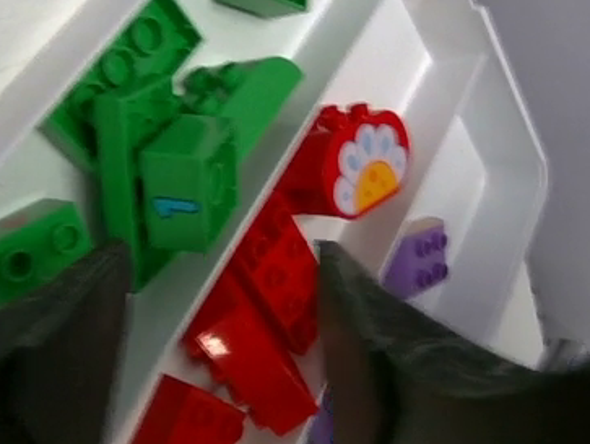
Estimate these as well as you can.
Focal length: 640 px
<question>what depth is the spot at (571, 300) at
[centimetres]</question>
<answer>57.7</answer>
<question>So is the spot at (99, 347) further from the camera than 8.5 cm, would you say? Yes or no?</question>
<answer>yes</answer>
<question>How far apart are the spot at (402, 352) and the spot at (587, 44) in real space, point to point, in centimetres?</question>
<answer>41.9</answer>
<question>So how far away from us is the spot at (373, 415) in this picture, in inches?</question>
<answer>3.1</answer>
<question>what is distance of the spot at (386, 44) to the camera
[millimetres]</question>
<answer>328</answer>
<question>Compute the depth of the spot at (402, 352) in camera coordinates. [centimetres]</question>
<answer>8.4</answer>
